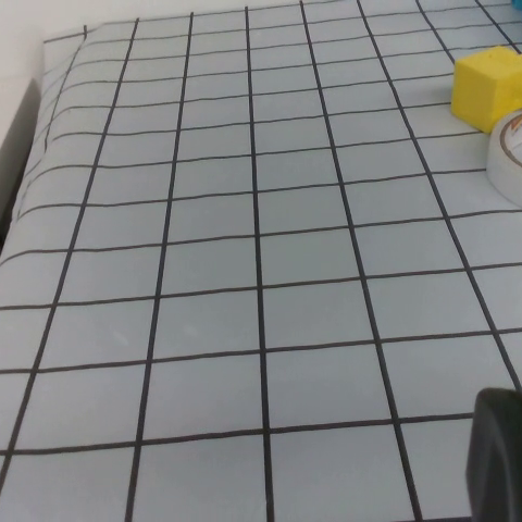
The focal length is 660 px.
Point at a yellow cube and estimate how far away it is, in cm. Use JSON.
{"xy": [497, 81], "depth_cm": 38.2}
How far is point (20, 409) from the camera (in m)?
0.270
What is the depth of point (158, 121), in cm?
45.9
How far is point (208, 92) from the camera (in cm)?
48.7
